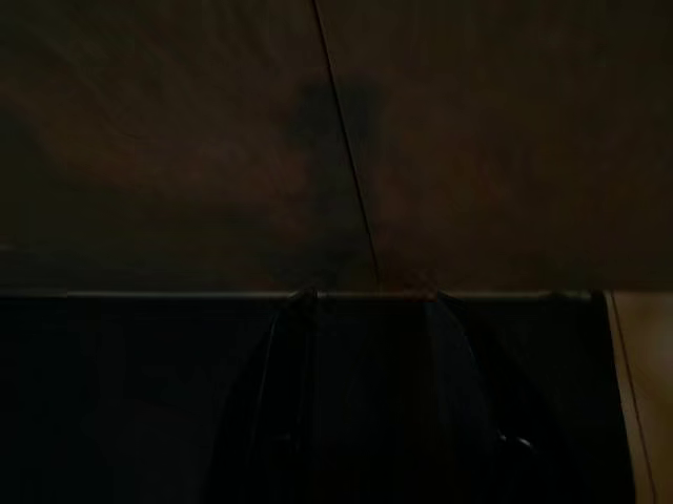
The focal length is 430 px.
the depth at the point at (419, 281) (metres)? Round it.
0.66 metres
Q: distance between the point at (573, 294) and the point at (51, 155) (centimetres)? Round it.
74 centimetres
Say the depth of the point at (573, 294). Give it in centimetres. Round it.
70 centimetres
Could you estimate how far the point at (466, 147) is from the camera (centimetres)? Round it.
32 centimetres
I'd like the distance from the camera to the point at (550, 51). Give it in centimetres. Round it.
23 centimetres
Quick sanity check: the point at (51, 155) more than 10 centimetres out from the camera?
yes
